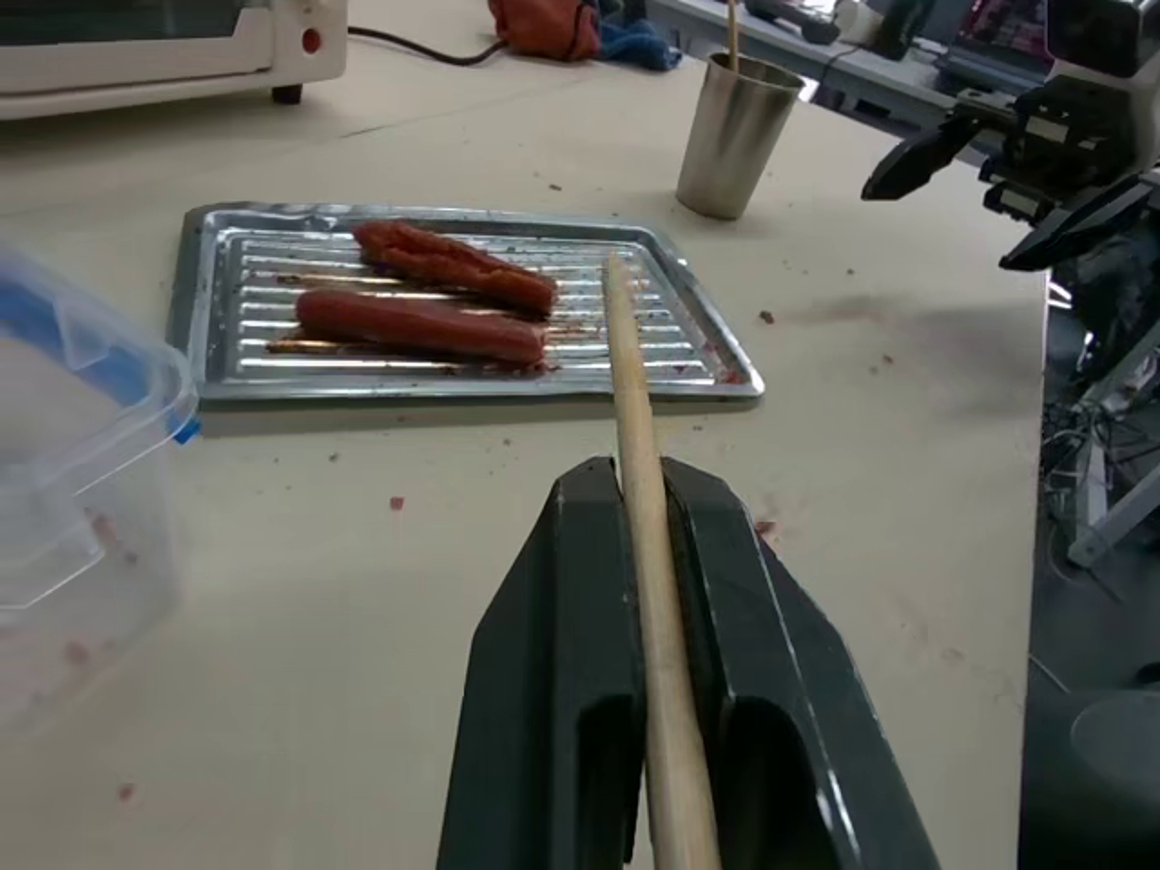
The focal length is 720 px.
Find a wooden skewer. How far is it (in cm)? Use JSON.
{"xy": [682, 823], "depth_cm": 5.8}
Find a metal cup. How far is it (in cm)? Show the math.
Position in the image: (744, 109)
Edges: (695, 211), (760, 61)
Size in the image = √((760 − 695)² + (211 − 61)²) = 163 px
Actual size ≈ 10.2 cm
Depth = focal length × actual size ÷ size in the image = 720 × 10.2 ÷ 163 = 45.1 cm
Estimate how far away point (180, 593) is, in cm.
17.7
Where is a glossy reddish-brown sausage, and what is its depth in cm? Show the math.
Position in the image: (332, 312)
Edges: (295, 306), (543, 343)
Size in the image = √((543 − 295)² + (343 − 306)²) = 251 px
Actual size ≈ 9.4 cm
Depth = focal length × actual size ÷ size in the image = 720 × 9.4 ÷ 251 = 27.0 cm
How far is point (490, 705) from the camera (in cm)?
6.1
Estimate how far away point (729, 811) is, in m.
0.062
